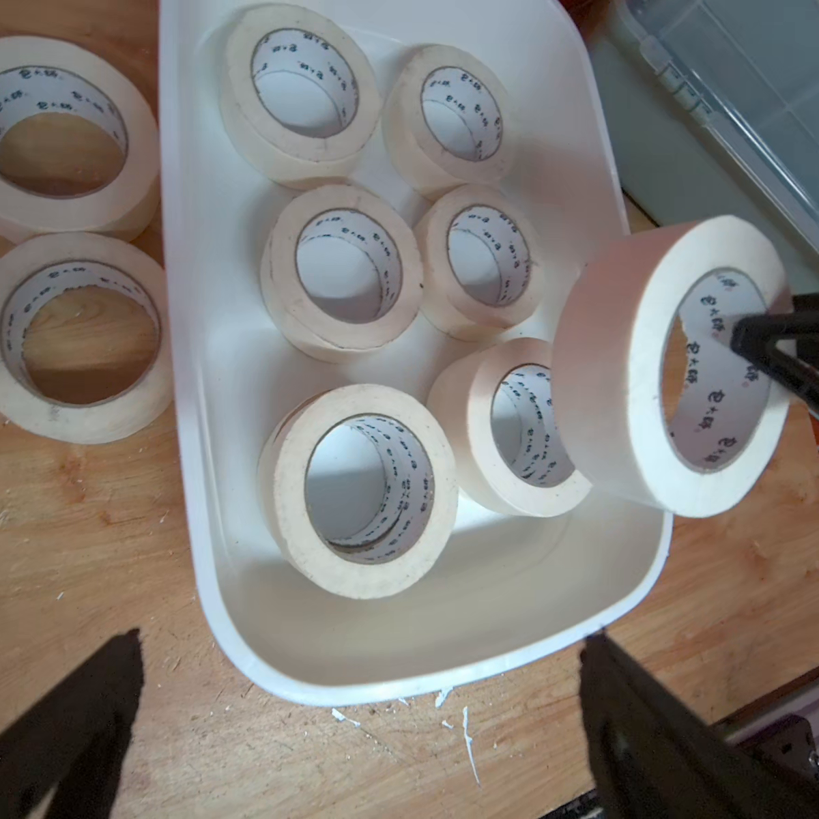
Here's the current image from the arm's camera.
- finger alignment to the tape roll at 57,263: 168 millimetres to the left, 34 millimetres up
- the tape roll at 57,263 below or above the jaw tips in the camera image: above
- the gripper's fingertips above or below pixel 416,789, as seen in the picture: above
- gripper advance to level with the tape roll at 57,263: 202 millimetres
